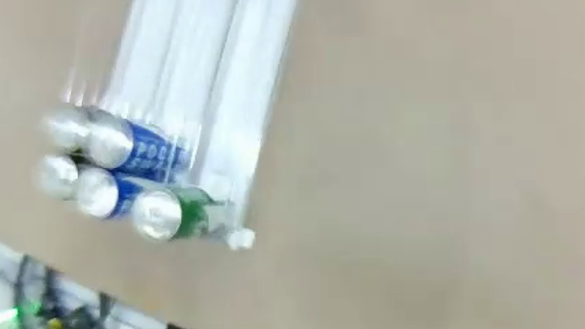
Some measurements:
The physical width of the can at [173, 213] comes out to 46 mm.
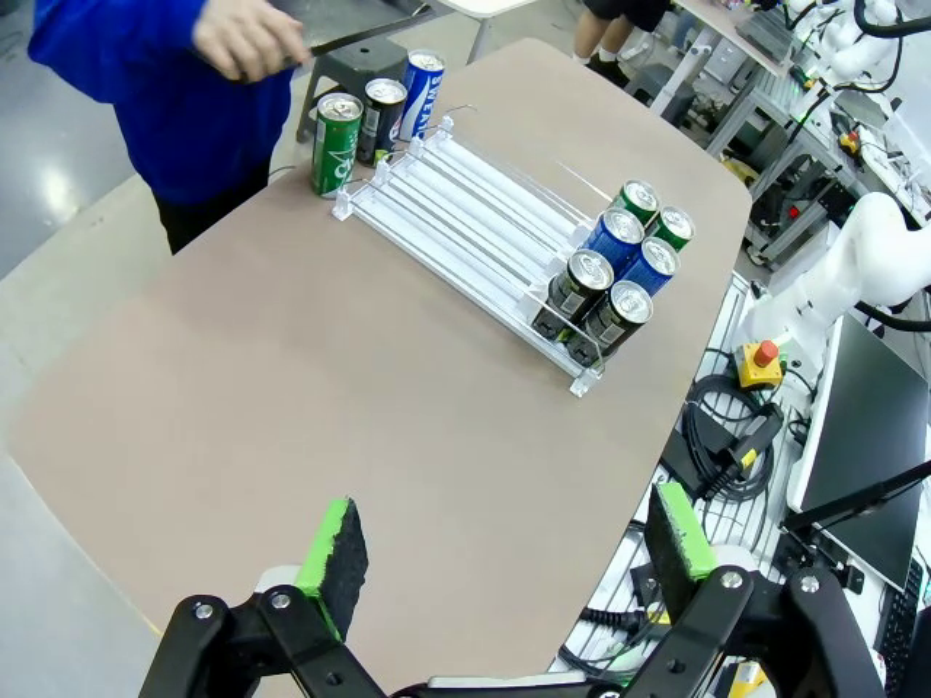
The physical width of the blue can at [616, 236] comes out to 53 mm.
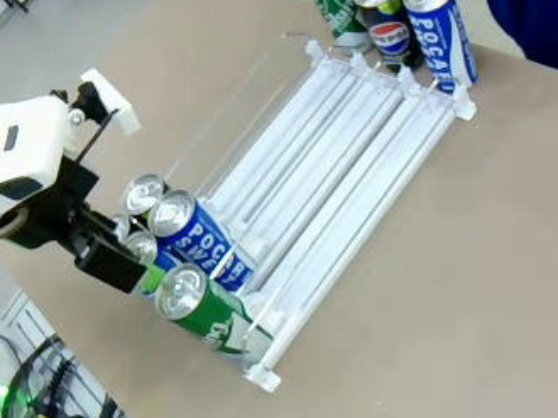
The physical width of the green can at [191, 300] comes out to 46 mm.
